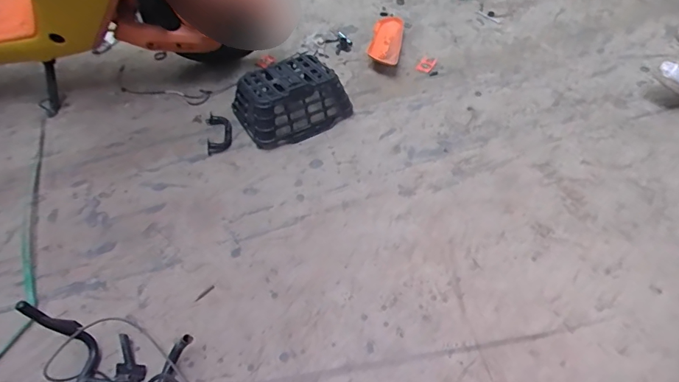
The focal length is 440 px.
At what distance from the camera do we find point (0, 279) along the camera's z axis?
970 millimetres

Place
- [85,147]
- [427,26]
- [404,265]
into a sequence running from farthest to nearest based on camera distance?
[427,26] > [85,147] > [404,265]

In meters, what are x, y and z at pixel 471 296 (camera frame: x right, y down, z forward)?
(0.281, 0.223, 0.927)

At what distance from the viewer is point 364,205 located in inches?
43.26

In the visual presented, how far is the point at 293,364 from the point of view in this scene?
2.770 feet

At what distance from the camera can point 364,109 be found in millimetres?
1324

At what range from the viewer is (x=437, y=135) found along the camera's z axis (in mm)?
1251

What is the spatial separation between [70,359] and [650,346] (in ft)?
3.727

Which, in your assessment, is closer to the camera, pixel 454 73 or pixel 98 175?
pixel 98 175

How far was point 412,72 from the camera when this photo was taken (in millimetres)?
1442

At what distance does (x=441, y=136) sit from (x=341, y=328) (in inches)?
24.85

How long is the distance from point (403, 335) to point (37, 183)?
3.269 feet

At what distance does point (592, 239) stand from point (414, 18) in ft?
3.413

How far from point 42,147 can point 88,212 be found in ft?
0.883

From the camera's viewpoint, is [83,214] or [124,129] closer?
[83,214]

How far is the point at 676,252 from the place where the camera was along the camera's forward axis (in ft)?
3.144

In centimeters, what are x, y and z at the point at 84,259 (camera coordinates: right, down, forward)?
(-58.6, 15.6, 100.1)

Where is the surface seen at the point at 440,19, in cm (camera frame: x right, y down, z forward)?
(38.1, -64.4, 164.0)

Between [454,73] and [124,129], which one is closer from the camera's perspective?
[124,129]

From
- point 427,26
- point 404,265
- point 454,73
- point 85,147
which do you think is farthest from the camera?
point 427,26

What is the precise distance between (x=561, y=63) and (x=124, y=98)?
1.402 metres

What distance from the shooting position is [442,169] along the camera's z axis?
3.805 feet

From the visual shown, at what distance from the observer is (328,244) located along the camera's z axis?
1.027 meters
